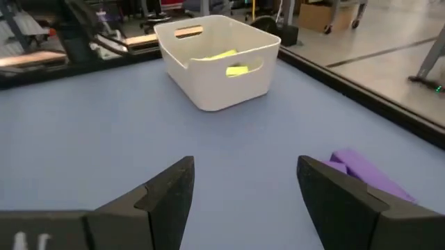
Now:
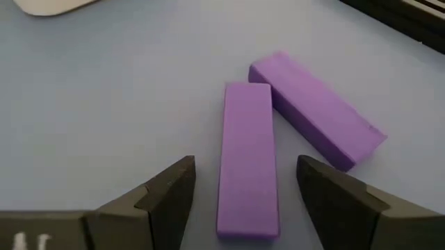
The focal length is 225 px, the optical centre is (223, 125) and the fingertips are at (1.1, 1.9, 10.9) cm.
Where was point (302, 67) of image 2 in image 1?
[363, 157]
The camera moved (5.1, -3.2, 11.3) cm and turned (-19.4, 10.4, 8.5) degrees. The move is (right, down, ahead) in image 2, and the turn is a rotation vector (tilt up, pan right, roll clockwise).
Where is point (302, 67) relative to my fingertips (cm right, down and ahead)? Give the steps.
Same point in image 1: (363, 157)
Lens distortion: small
Corrected for the turn = (363, 157) rotated by (19.4, -10.4, -8.5) degrees = (311, 64)
Shift in x = 311 - 302 = 9 px, too small to triangulate
Depth by eye ≈ 11.9 cm
Right of the camera = (x - centre x) * depth / focal length = (302 - 223) * 11.9 / 225 = 4.2 cm
Down from the camera = (y - centre y) * depth / focal length = (67 - 125) * 11.9 / 225 = -3.1 cm
From the fingertips = (right, down, depth) - fingertips = (4.2, -3.1, 11.9) - (1.1, 1.9, 10.9) = (3.1, -5.0, 1.0) cm
Would the fingertips close on that exact spot? no
